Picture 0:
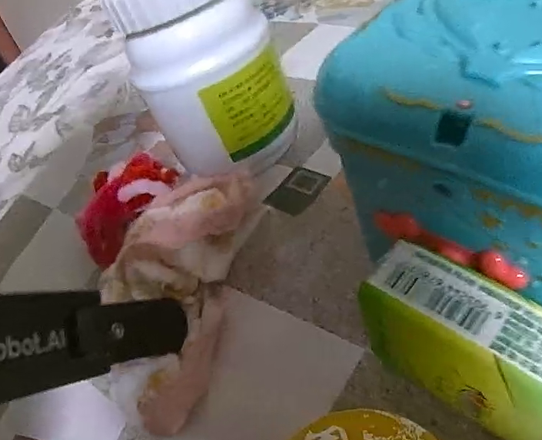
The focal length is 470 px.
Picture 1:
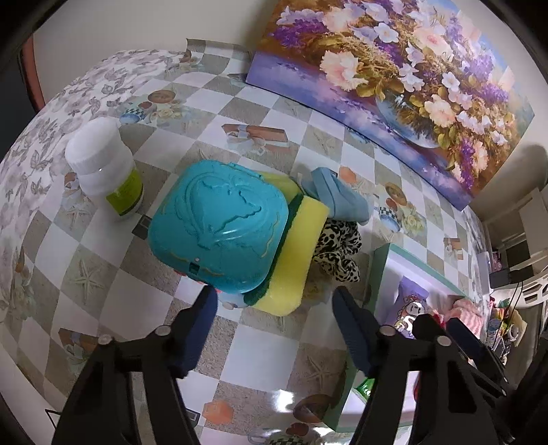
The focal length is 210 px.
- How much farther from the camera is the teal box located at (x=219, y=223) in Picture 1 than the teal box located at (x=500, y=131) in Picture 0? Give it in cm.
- 4.5 centimeters
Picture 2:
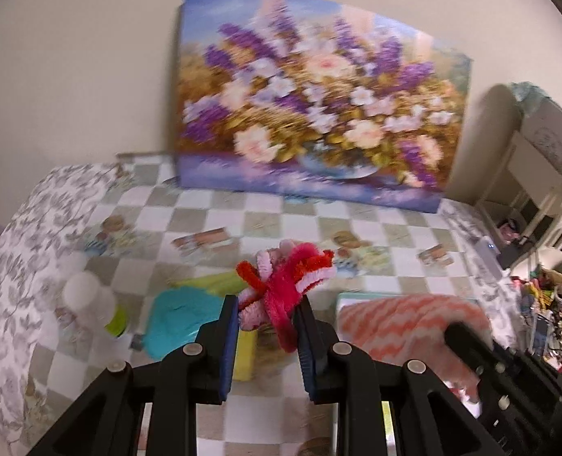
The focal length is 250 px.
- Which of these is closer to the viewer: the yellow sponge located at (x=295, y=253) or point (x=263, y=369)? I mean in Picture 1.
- The yellow sponge located at (x=295, y=253)
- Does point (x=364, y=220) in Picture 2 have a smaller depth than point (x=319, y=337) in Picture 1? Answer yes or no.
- No
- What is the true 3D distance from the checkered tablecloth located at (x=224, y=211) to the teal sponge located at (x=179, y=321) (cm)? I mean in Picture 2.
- About 25.7 centimeters
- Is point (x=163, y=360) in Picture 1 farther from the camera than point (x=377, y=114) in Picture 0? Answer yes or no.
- No
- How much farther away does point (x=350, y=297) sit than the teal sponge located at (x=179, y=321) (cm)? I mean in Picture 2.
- About 11.5 centimeters
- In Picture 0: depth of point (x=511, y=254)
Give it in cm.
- About 9.5 centimeters
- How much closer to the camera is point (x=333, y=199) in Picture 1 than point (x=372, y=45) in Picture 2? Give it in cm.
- 15.2 centimeters
